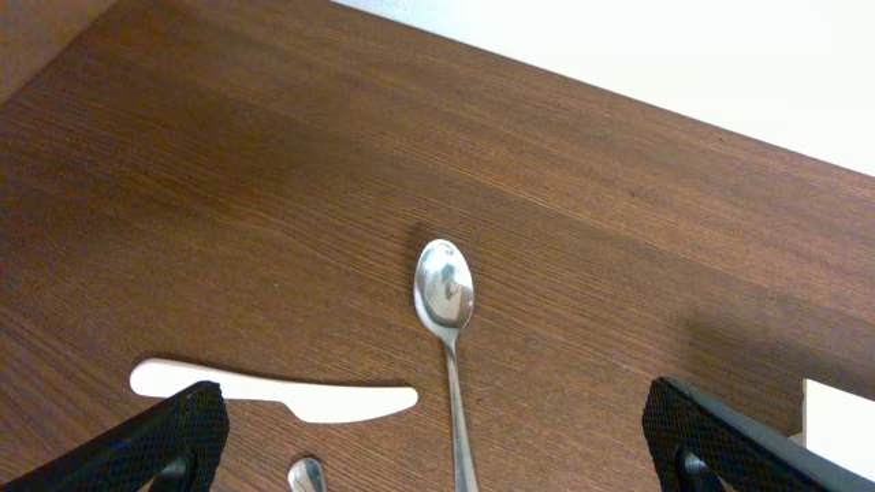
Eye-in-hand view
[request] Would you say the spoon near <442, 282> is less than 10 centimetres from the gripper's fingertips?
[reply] no
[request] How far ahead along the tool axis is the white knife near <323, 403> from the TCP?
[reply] roughly 134 millimetres
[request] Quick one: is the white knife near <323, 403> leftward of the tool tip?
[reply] yes
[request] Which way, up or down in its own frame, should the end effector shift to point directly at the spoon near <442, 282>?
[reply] down
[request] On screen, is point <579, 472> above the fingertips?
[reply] no
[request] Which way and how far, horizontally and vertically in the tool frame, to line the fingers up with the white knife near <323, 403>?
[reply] left: 72 millimetres and down: 137 millimetres
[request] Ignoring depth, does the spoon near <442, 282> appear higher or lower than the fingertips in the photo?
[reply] higher
